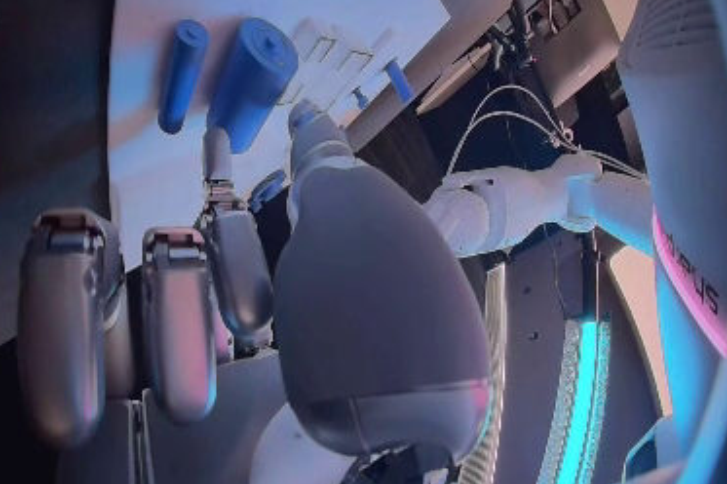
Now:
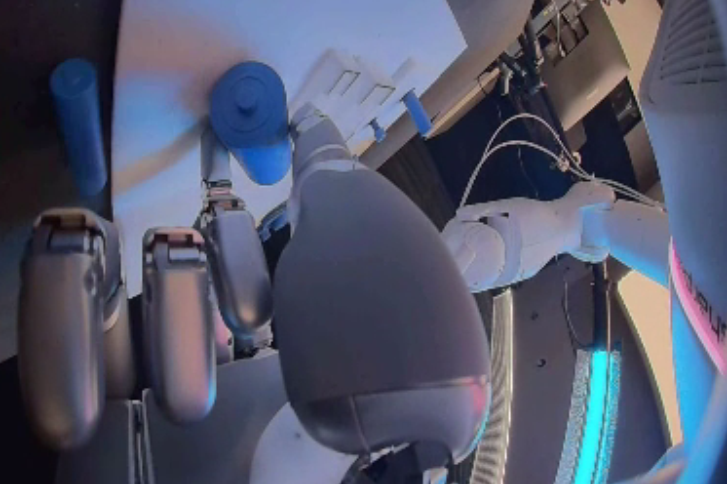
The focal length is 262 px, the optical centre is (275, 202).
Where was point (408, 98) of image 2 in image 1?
[390, 68]
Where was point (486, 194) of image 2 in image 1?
[472, 162]
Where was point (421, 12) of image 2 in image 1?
out of view
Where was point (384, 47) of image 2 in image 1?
[362, 19]
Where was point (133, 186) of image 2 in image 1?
[127, 156]
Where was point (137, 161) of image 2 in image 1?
[131, 131]
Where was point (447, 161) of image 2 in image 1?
[436, 132]
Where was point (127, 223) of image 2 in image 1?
[122, 193]
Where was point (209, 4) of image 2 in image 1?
out of view
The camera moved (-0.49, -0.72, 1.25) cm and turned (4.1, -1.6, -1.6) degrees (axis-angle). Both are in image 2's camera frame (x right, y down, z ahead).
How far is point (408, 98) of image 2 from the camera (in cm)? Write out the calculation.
Match in image 1: (390, 68)
Lens distortion: too large to triangulate
Estimated depth ≈ 26.3 cm
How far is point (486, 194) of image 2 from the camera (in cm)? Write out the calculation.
Match in image 1: (472, 162)
Lens distortion: too large to triangulate
Estimated depth ≈ 209.8 cm
